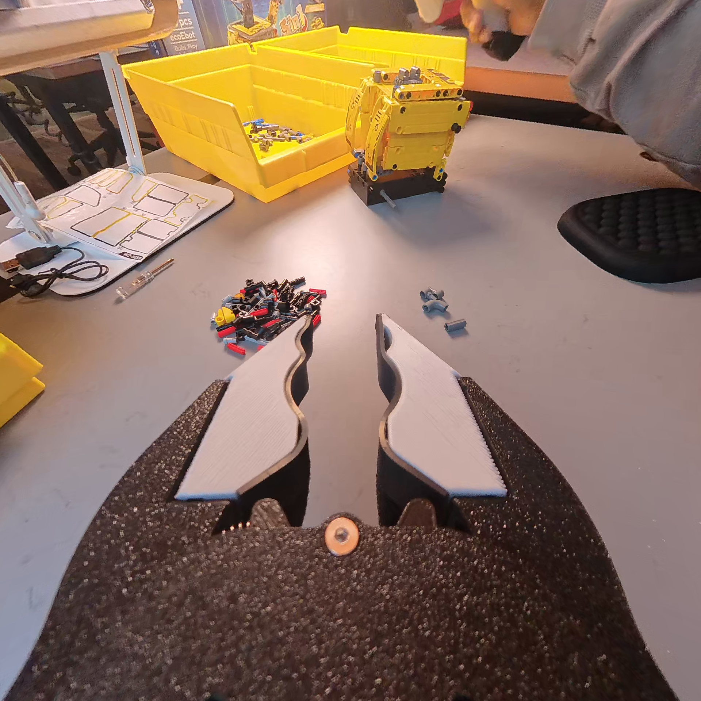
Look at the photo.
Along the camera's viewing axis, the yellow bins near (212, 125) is 33 cm out.
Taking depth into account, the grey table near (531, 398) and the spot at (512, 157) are 41 cm apart.
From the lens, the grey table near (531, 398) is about 20 cm away.
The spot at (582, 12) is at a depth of 30 cm.
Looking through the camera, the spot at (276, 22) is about 51 cm away.
